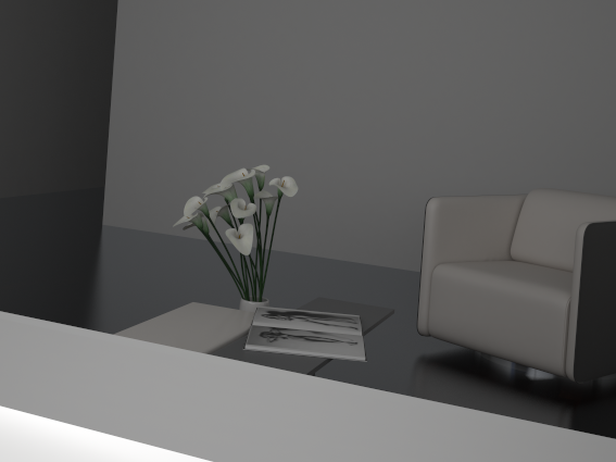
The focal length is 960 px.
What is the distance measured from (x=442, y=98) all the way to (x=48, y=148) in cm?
409

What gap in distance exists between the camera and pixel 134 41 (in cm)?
680

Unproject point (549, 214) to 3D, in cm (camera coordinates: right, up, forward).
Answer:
(110, 8, 452)

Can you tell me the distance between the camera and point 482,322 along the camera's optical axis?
4068mm

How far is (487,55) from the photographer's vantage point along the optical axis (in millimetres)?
5915

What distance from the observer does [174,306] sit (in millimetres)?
4691

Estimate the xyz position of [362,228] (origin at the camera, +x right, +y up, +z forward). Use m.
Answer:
(0.35, 0.02, 6.33)

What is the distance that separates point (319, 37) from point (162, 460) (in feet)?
20.0

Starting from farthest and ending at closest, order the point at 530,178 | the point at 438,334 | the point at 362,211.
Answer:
the point at 362,211 → the point at 530,178 → the point at 438,334

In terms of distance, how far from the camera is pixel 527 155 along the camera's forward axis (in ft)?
19.4

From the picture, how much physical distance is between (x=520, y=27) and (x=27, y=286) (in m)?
3.26

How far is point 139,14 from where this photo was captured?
22.2 ft

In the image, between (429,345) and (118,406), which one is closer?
(118,406)

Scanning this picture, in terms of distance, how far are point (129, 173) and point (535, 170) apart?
9.37ft

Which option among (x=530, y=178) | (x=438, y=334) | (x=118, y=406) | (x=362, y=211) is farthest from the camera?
(x=362, y=211)

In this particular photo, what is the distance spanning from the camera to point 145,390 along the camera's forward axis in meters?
0.43

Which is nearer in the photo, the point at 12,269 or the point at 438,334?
the point at 438,334

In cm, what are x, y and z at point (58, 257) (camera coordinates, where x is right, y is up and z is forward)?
(-149, -16, 566)

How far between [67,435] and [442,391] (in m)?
3.43

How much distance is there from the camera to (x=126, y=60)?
6.84 metres

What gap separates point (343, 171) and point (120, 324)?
2.47 meters

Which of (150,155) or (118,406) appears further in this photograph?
(150,155)

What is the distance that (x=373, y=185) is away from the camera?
6272 millimetres
